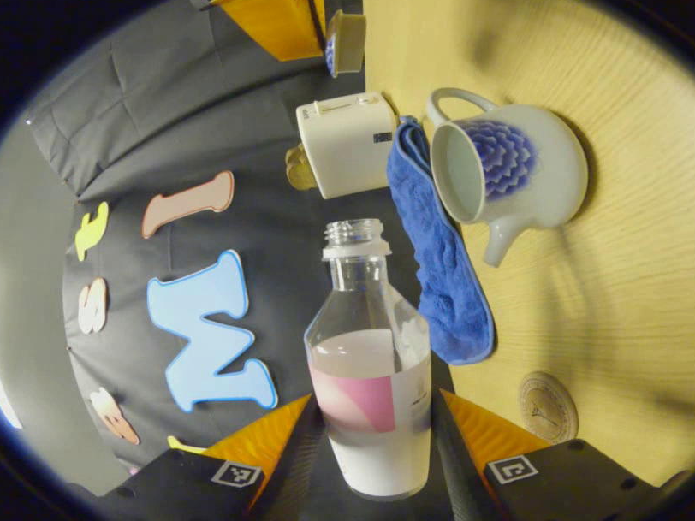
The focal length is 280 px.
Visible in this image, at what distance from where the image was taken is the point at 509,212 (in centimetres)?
12.0

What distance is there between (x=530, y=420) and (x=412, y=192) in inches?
14.57

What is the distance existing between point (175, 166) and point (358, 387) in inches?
36.09

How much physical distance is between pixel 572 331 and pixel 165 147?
0.971 meters

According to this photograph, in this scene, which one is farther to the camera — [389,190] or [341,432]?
[389,190]

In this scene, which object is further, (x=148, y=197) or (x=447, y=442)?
(x=148, y=197)

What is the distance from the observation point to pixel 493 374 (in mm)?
291

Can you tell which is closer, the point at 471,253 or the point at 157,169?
the point at 471,253

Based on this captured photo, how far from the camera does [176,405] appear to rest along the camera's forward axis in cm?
50.0

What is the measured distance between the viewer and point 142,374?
0.528 metres

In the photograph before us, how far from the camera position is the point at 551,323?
0.567ft

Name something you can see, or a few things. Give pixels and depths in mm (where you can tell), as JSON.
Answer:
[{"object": "counter", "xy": [657, 275]}, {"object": "water bottle", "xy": [372, 377]}, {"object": "blue towel", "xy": [440, 257], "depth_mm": 353}]

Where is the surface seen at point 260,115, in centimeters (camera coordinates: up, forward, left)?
(44.0, 60.9, 23.6)

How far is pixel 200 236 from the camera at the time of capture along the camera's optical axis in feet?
2.018

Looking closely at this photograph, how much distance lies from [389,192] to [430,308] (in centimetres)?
35.4

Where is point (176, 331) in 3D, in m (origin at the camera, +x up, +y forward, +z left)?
(-0.184, 0.551, 0.419)

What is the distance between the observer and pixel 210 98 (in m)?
0.425

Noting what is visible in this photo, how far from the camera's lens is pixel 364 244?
11.0cm
